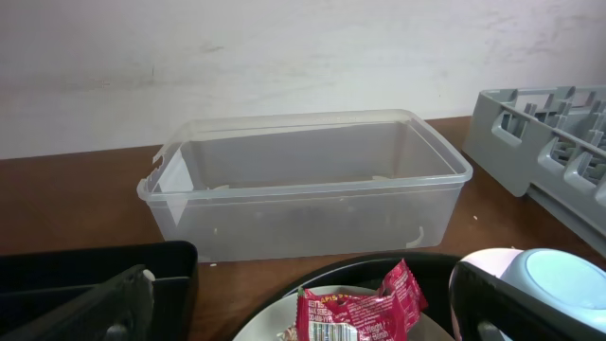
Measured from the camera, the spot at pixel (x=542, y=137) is 0.37 m away.
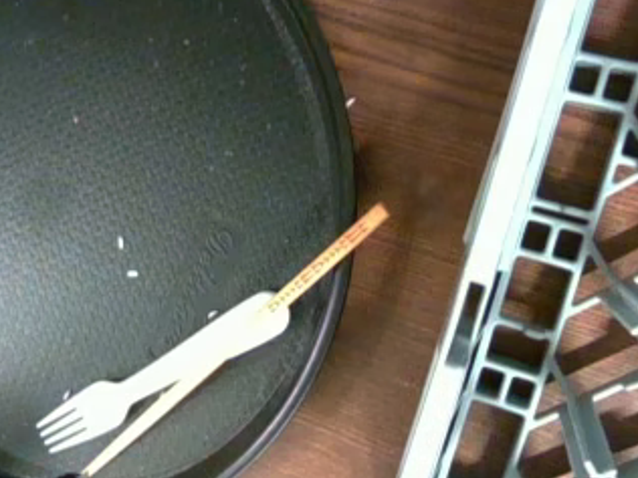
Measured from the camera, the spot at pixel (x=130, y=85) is 0.34 m away.
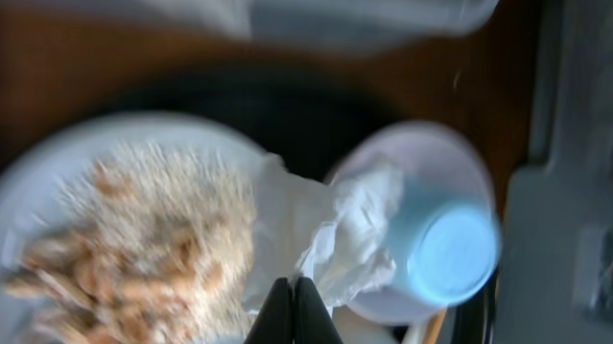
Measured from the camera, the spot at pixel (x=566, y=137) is 0.26 m away.
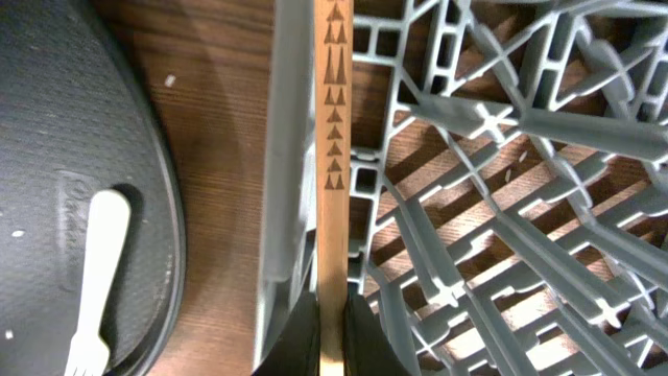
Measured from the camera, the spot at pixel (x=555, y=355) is 0.22 m away.
